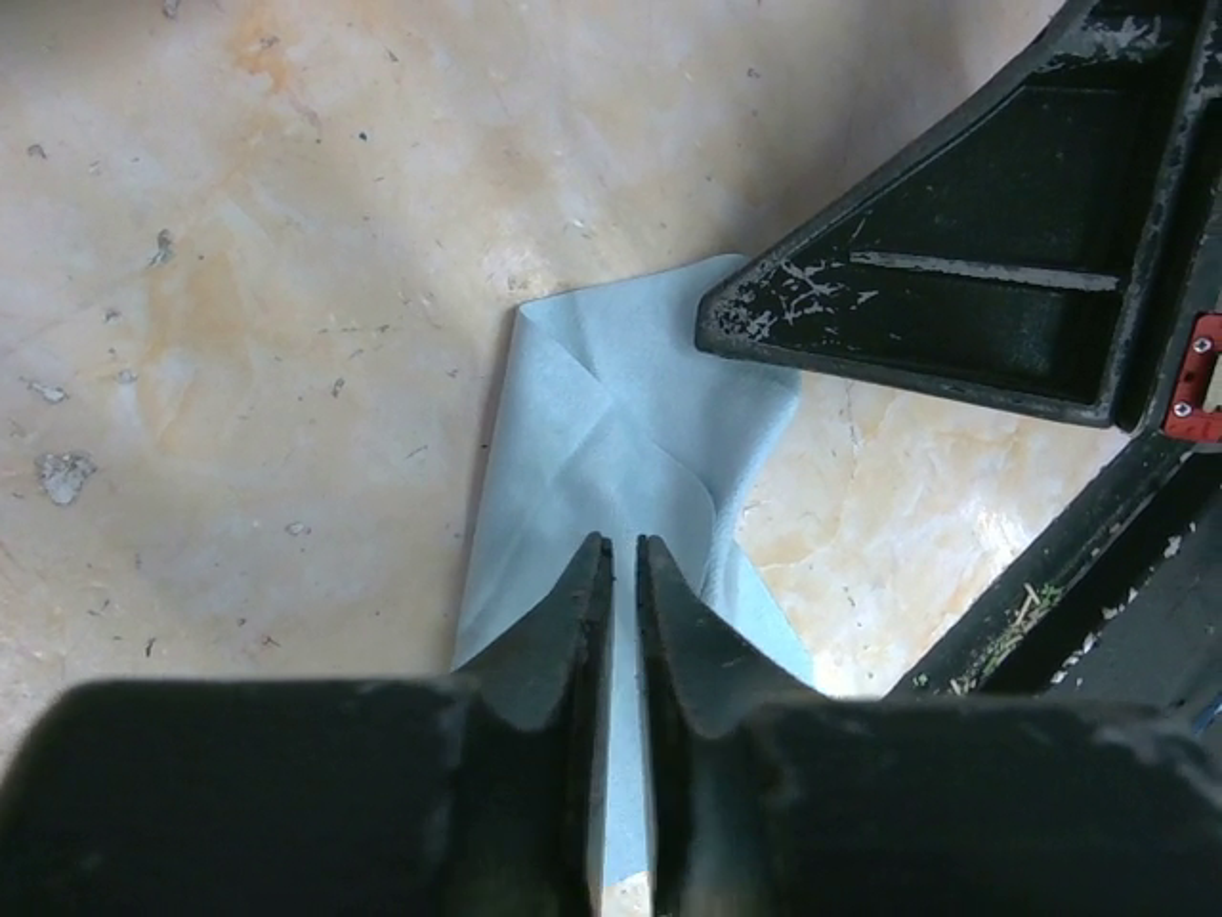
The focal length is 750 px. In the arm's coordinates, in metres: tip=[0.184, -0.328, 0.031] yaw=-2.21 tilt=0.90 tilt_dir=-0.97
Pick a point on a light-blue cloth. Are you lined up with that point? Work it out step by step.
Light-blue cloth: at (634, 434)
Spot straight below the gripper: (597, 543)
Error right in the image ≈ 0.009 m
Error up in the image ≈ 0.024 m
Image right, in the arm's axes = (cos(yaw), sin(yaw)) = (cos(-2.21), sin(-2.21)) = (-0.597, -0.803)
Image up, in the arm's axes = (-sin(yaw), cos(yaw)) = (0.803, -0.597)
Move = error right · image right + error up · image up = 0.009 · (-0.597, -0.803) + 0.024 · (0.803, -0.597) = (0.014, -0.022) m
New position = tip + move = (0.184, -0.328) + (0.014, -0.022) = (0.198, -0.350) m
Length of the move = √(0.014² + (-0.022)²) = 0.026 m
Lined up (within 0.02 m)? 0.026 ≥ 0.02, so no
